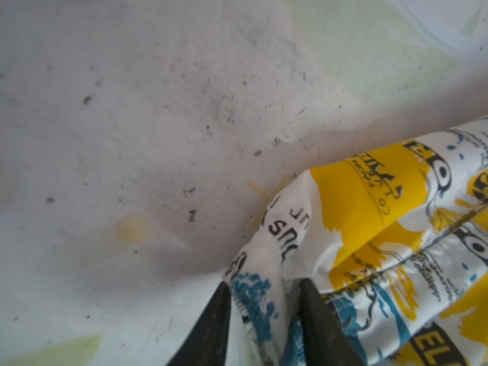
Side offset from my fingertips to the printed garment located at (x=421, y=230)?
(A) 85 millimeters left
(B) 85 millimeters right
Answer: B
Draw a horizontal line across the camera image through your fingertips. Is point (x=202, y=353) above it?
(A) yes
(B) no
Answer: B
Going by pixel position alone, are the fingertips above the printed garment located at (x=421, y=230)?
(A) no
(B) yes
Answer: A
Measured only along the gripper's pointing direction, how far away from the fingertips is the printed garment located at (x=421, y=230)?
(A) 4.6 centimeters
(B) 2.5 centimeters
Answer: B
